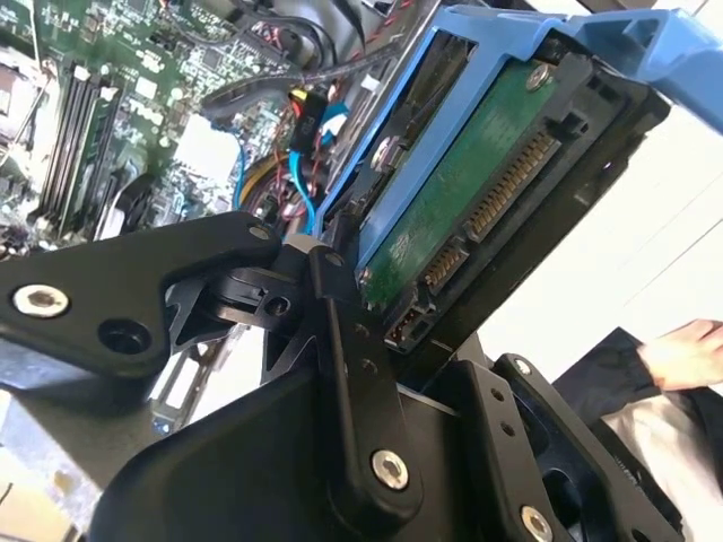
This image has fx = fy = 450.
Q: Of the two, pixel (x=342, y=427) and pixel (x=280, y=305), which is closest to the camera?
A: Comparing how far pixel (x=342, y=427) and pixel (x=280, y=305) are from the camera, the nearer is pixel (x=342, y=427).
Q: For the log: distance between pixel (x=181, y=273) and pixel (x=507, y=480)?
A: The actual distance between pixel (x=181, y=273) and pixel (x=507, y=480) is close to 7.0 centimeters.
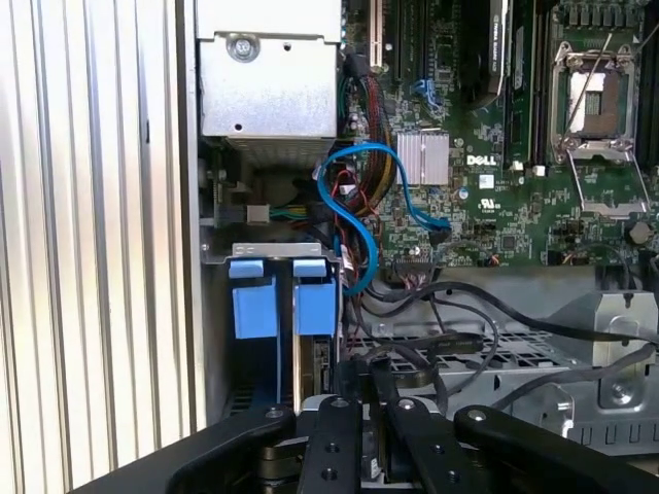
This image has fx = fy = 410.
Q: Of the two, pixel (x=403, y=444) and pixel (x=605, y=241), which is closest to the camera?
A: Comparing how far pixel (x=403, y=444) and pixel (x=605, y=241) are from the camera, the nearer is pixel (x=403, y=444).
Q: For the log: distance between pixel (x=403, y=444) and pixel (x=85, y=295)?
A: The actual distance between pixel (x=403, y=444) and pixel (x=85, y=295) is close to 33.3 centimeters.
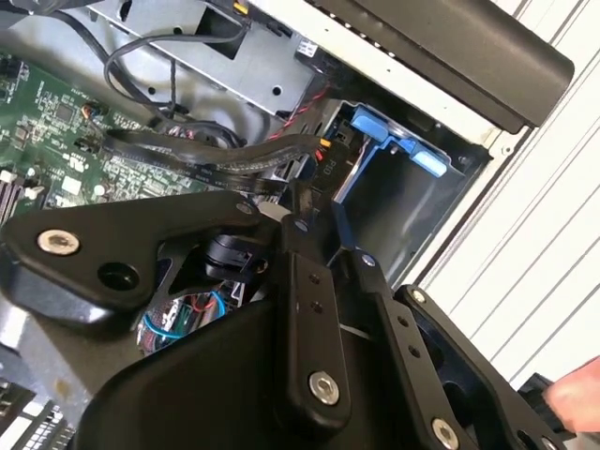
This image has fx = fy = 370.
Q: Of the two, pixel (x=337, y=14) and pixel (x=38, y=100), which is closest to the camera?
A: Comparing how far pixel (x=337, y=14) and pixel (x=38, y=100) are from the camera, the nearer is pixel (x=337, y=14).
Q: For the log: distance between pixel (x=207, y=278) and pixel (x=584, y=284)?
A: The actual distance between pixel (x=207, y=278) and pixel (x=584, y=284) is close to 41.3 centimeters.
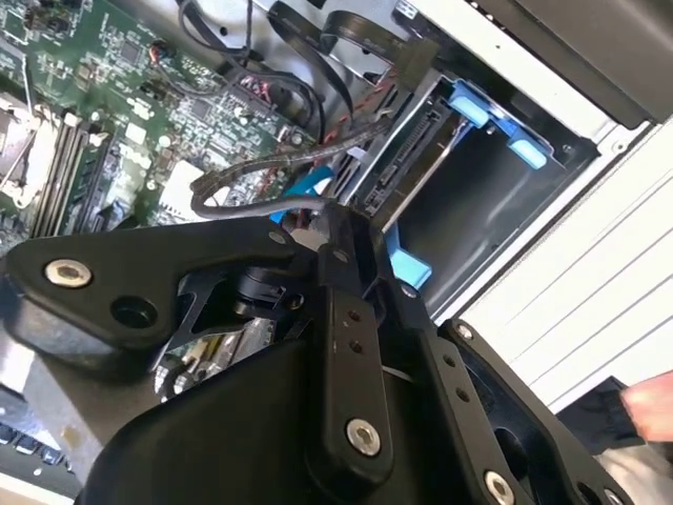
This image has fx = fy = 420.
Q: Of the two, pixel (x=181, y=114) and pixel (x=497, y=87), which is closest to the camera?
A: Comparing how far pixel (x=181, y=114) and pixel (x=497, y=87) are from the camera, the nearer is pixel (x=497, y=87).
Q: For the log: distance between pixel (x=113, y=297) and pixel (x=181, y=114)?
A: The actual distance between pixel (x=113, y=297) and pixel (x=181, y=114) is close to 27.7 centimeters.
